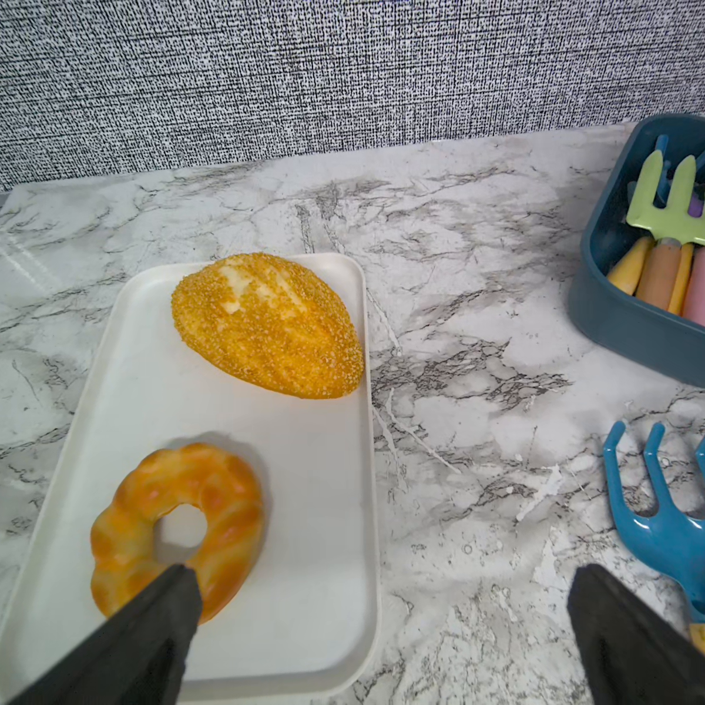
[request] Does hugging the right side of the frame give more or less clearance from the doughnut than hugging the left side?
(A) less
(B) more
[reply] (B)
[request] If the gripper closed right now aiming at the doughnut, on which side of the doughnut, from the camera's view, would the gripper close, left or right?
(A) right
(B) left
[reply] (A)
